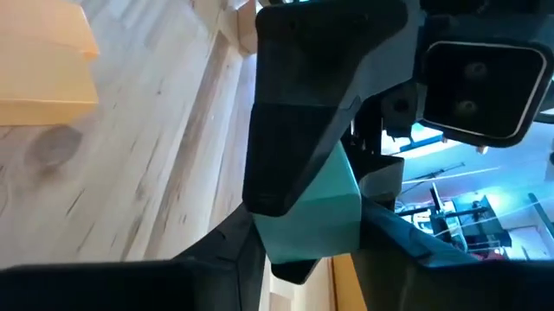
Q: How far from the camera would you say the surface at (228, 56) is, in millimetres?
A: 313 millimetres
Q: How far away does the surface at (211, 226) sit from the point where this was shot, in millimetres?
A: 214 millimetres
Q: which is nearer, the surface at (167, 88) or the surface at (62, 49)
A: the surface at (62, 49)
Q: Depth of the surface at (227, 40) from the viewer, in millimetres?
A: 323 millimetres
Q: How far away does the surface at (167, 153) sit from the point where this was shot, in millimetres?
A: 198 millimetres
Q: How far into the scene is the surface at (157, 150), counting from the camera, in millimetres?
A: 190 millimetres
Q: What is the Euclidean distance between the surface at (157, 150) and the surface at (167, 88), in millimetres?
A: 55 millimetres
